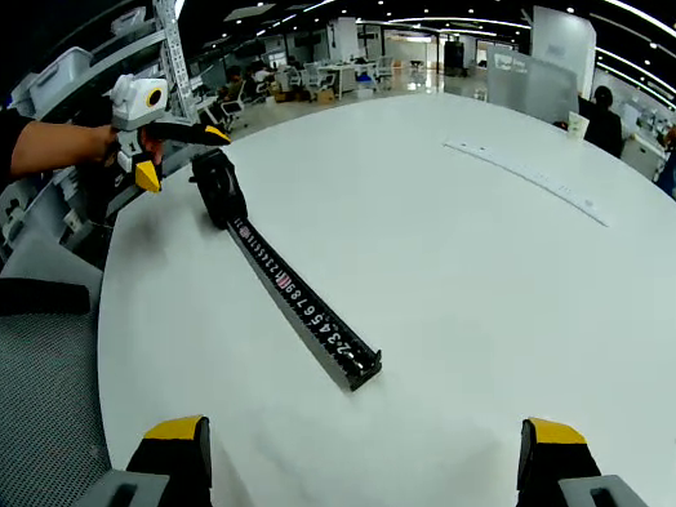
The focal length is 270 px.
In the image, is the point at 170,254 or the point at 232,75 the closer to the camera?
the point at 170,254

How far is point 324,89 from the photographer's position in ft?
12.930

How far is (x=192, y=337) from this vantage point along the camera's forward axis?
194 mm

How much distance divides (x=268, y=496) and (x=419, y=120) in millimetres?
615

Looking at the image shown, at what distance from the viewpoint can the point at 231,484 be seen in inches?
4.27

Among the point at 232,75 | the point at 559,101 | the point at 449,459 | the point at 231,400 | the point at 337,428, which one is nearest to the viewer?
the point at 449,459

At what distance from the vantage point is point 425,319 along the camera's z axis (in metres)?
0.174

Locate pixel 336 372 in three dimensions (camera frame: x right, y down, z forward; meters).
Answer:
(-0.002, 0.072, 0.156)

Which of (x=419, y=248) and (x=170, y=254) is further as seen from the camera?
(x=170, y=254)

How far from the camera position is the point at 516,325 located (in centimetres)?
15.6

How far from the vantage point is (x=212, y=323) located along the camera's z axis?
0.663ft

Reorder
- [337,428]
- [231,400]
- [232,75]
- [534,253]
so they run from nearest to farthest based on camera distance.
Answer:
[337,428], [231,400], [534,253], [232,75]

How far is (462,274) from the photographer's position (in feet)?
0.649

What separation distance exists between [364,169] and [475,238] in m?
0.180

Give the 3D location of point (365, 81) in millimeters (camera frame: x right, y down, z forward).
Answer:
(387, -2979, 4029)

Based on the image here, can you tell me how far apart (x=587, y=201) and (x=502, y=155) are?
6.03 inches

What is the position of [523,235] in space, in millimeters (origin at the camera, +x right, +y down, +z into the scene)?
(177, -23, 220)

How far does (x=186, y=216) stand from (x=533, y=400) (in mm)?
438

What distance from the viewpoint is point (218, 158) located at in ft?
0.936

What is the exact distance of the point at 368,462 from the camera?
0.371 ft

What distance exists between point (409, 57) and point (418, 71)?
34.8cm

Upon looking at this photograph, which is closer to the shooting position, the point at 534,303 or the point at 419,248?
the point at 534,303

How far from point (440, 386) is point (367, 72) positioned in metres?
5.043
